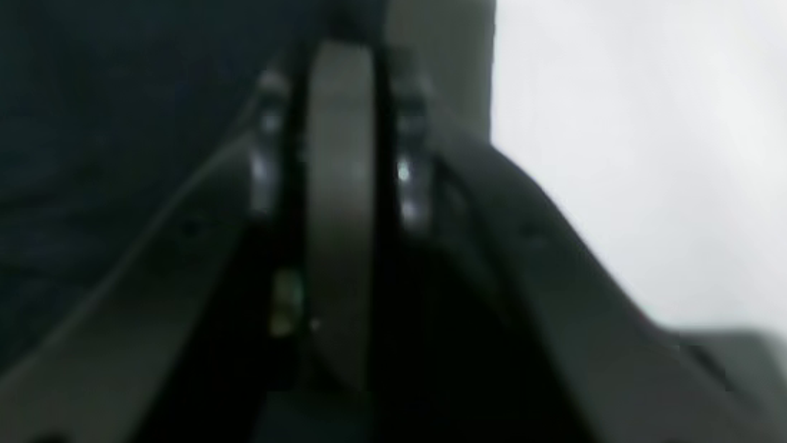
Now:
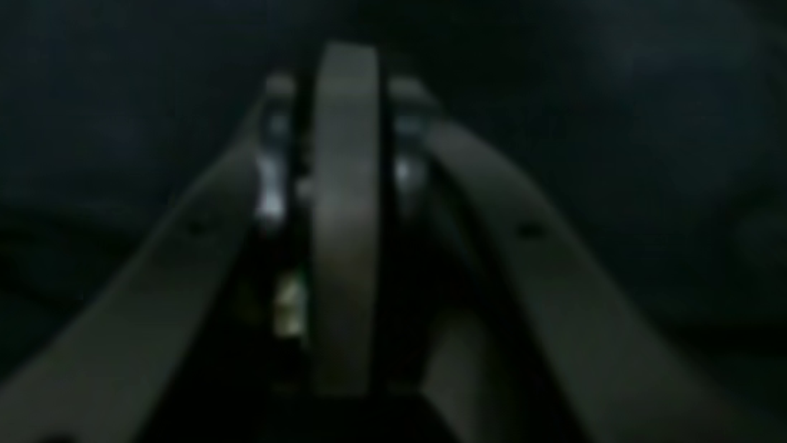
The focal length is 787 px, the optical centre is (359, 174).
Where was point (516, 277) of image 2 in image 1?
on the gripper
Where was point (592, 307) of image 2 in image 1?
on the gripper
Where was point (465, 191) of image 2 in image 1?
on the gripper
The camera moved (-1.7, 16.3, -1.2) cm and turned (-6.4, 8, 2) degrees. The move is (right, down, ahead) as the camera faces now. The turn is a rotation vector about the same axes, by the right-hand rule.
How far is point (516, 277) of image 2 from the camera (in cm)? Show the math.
In image 1: it moves with the camera, so can't triangulate
Estimated depth ~ 7.8 cm
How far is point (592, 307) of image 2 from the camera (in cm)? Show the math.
In image 1: it moves with the camera, so can't triangulate
Estimated depth ~ 7.4 cm
